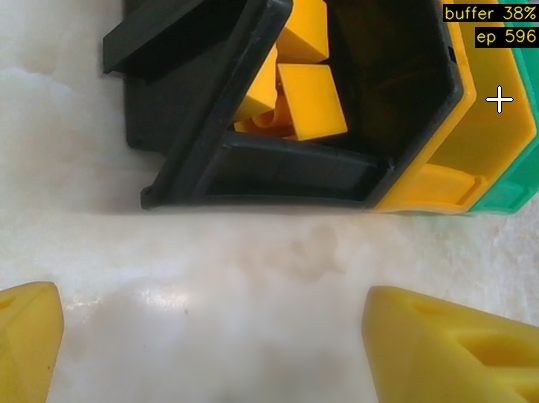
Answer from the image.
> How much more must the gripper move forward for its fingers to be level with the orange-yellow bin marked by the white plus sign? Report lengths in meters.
0.181 metres
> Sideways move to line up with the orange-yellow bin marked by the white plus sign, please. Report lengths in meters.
0.175 metres right
